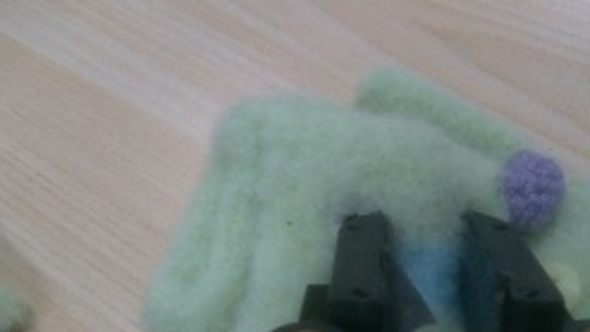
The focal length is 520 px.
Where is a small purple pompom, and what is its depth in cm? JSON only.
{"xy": [533, 204], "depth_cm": 9.8}
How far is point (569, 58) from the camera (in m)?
0.144
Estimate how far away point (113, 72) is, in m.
0.166
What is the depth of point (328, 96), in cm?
15.0
